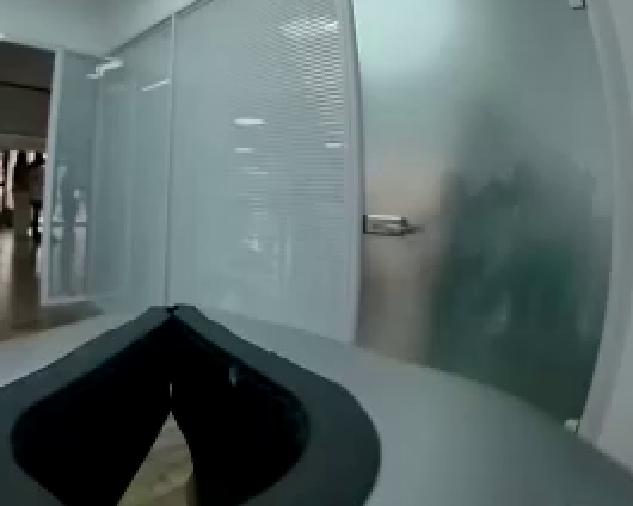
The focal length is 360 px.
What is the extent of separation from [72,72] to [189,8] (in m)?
1.330

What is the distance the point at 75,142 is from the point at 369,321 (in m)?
2.513

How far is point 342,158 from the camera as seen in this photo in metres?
1.473

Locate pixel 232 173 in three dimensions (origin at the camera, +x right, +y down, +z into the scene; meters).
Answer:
(-0.404, -0.391, 1.770)

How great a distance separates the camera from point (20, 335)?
6.226 feet

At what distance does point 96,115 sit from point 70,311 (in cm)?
167.1

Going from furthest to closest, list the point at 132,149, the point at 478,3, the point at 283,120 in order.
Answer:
the point at 132,149, the point at 283,120, the point at 478,3

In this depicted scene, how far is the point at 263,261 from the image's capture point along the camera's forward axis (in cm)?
174.8

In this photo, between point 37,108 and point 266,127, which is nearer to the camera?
point 266,127

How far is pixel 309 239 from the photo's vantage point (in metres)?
1.607

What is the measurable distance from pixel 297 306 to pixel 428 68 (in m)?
1.092

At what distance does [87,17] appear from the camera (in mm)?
2160

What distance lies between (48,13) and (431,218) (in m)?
3.064

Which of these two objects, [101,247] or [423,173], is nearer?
[423,173]

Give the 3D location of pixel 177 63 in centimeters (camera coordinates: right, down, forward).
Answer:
(-78.9, -114.4, 187.8)

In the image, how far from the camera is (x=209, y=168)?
1853 mm

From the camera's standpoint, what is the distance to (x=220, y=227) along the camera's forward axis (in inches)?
73.47

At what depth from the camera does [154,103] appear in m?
2.030

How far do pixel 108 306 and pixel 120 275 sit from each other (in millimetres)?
338

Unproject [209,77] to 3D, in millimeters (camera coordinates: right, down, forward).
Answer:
(-543, -950, 1763)

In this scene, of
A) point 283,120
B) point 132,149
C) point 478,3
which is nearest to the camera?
point 478,3

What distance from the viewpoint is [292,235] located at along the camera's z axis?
5.391ft

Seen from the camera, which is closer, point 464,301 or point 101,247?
point 464,301
